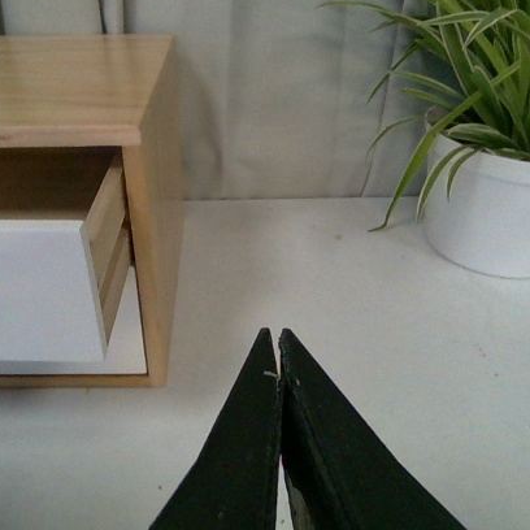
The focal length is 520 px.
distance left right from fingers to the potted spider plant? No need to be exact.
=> Right by 222 mm
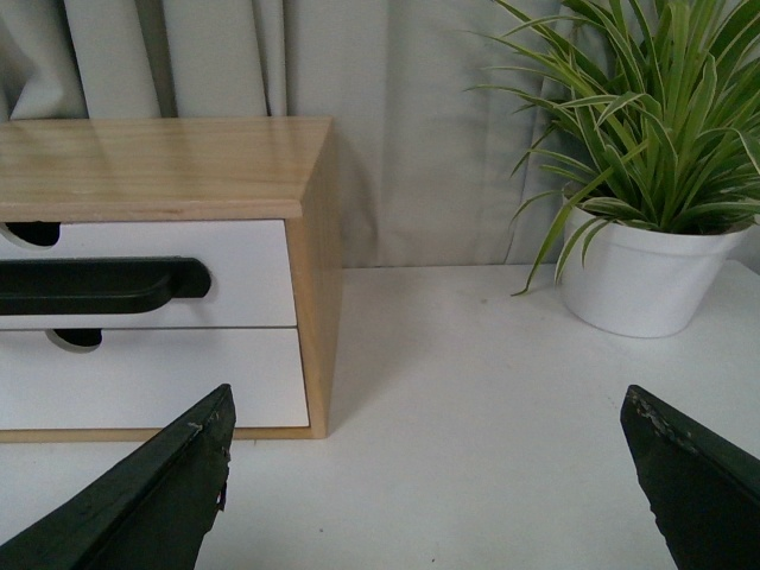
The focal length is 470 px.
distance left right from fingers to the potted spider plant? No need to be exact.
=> Right by 218 mm
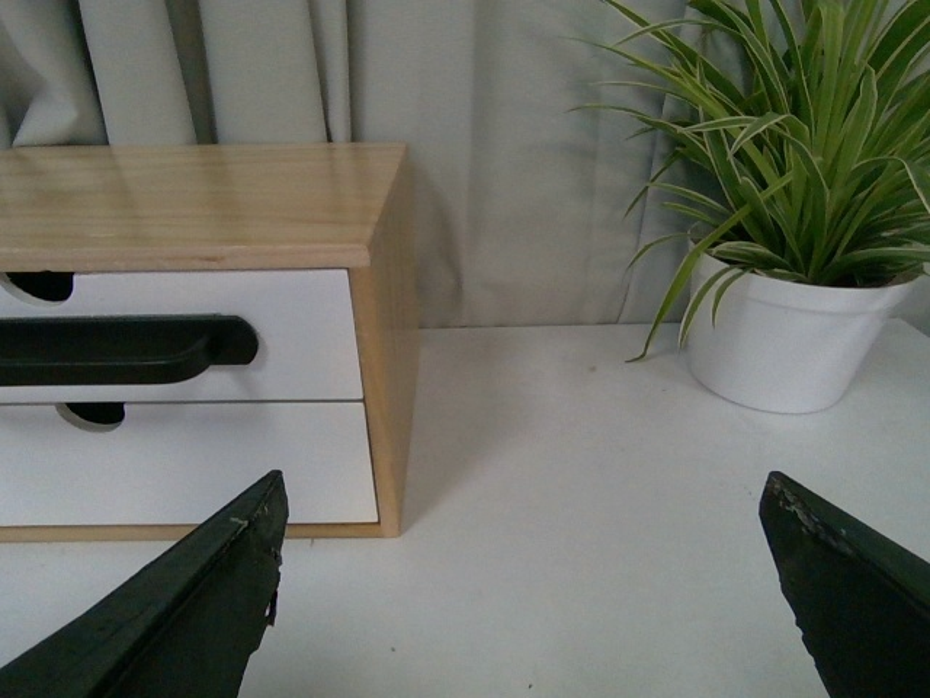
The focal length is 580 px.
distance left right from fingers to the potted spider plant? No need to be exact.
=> Right by 227 mm
